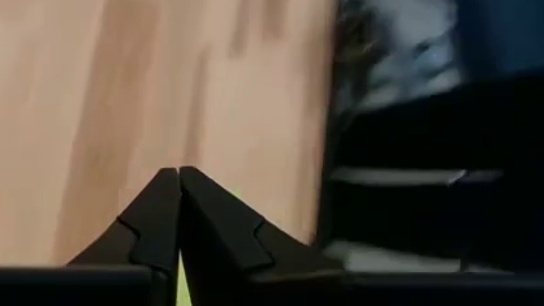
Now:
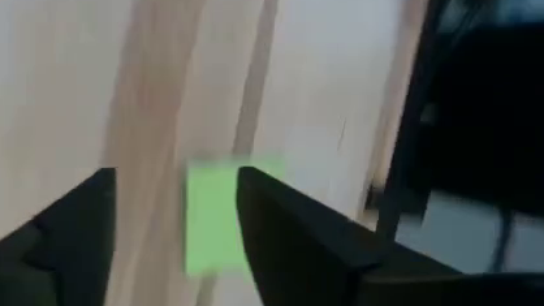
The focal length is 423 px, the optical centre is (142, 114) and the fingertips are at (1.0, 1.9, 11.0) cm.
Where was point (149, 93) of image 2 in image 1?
[100, 165]
